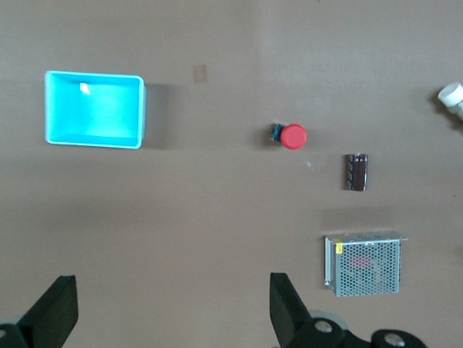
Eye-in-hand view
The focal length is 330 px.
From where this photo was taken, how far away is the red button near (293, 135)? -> 48.4 centimeters from the camera.
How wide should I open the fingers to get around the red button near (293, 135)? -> Just about 3.9 centimeters.
